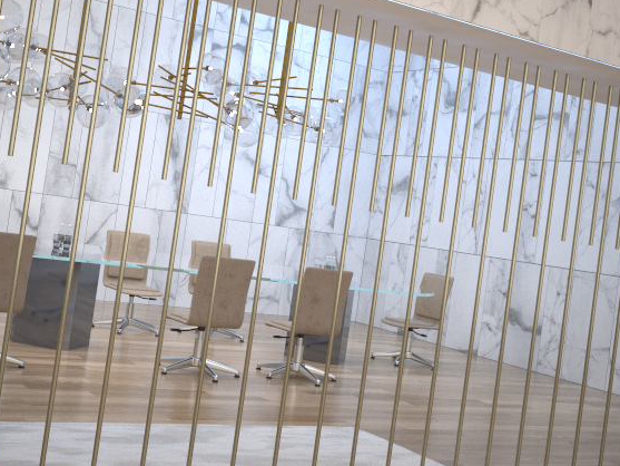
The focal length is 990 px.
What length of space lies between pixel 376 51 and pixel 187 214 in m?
3.87

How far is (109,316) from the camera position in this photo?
439 inches

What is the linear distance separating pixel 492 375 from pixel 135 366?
175 inches

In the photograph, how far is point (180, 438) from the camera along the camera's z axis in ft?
18.9

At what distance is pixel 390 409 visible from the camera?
25.8 feet

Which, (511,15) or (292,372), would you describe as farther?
(292,372)

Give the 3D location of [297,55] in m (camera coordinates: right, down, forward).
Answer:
(-0.17, -2.51, 13.87)

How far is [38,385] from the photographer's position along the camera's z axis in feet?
22.2

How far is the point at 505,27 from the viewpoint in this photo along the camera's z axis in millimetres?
5218

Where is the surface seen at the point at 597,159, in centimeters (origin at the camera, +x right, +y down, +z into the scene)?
(326, -83, 1134)

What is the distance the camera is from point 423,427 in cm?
734

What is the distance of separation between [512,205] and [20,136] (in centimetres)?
611

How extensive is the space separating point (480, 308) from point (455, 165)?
198 cm

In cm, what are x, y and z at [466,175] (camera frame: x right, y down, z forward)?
(207, -76, 1312)

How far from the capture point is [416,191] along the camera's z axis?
13.9m

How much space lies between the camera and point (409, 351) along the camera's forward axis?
35.5 feet

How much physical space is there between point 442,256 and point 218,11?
4.46 metres

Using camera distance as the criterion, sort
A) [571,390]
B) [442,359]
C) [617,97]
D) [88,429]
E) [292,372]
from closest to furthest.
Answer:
[88,429] → [617,97] → [292,372] → [571,390] → [442,359]

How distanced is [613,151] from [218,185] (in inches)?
310

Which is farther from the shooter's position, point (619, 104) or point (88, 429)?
point (619, 104)

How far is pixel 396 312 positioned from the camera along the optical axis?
46.0ft

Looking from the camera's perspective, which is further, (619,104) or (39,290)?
(39,290)

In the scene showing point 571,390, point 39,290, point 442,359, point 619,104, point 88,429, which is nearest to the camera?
point 88,429
